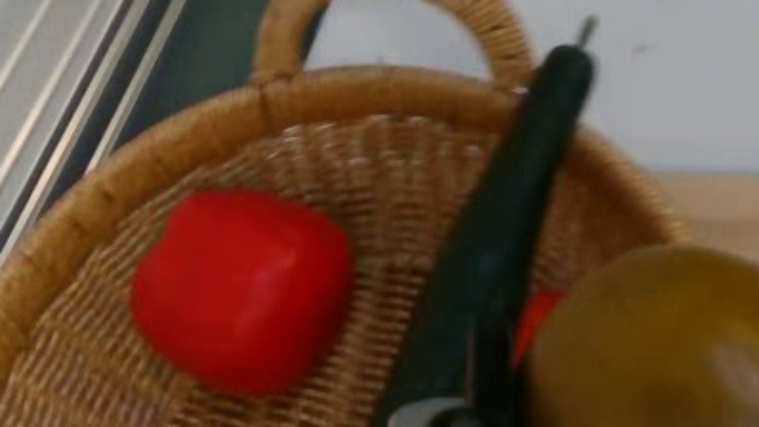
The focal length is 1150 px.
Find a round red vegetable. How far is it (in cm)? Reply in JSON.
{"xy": [243, 288], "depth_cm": 39.0}
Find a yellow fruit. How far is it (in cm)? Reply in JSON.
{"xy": [687, 389], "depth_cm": 15.1}
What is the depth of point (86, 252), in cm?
43.0
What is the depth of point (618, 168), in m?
0.385
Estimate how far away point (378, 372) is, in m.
0.437
